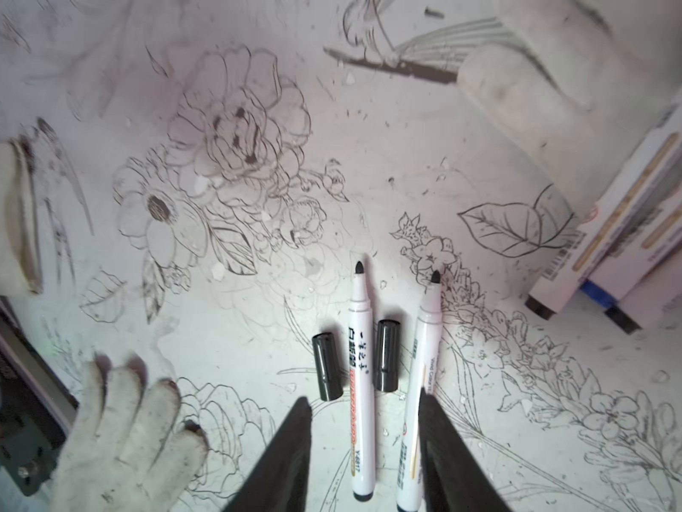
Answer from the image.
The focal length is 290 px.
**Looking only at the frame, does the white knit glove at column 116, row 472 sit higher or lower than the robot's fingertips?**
Lower.

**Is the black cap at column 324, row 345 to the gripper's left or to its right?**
left

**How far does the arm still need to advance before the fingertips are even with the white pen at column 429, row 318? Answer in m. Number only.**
0.054

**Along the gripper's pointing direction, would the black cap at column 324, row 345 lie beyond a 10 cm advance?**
No.

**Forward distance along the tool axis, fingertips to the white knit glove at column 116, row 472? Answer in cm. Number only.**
6.8

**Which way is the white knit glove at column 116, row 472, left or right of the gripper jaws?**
left

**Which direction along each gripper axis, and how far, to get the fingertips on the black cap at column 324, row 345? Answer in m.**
left: 0.024, down: 0.031, forward: 0.062

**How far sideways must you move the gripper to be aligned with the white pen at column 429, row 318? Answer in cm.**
right: 3.2

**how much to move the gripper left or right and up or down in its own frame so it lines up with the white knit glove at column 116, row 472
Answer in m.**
left: 0.198, down: 0.162

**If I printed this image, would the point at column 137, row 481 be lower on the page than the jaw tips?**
Yes.

